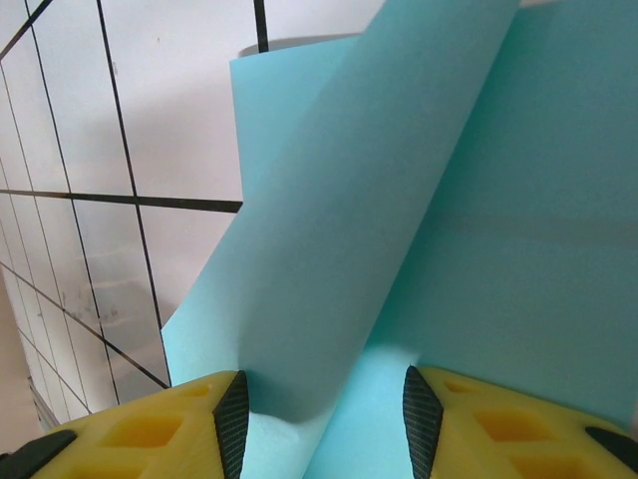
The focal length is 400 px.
**Give me the depth of the paper at x=498, y=250. (Unit: cm)**
7.3

**Taking 4 cm as the threshold, is the point at x=415, y=401 beyond it from the camera? Reply YES or NO.**
YES.

**How much deeper does the point at x=86, y=384 sit in the image than the point at x=473, y=290? (Unit: cm)**
26.4

**Out of the point at x=378, y=453 and the point at x=16, y=177, which is closer in?**
point at x=378, y=453

**Checking: how far is the point at x=558, y=375 from my camera right now? (Unit: cm)**
7.1

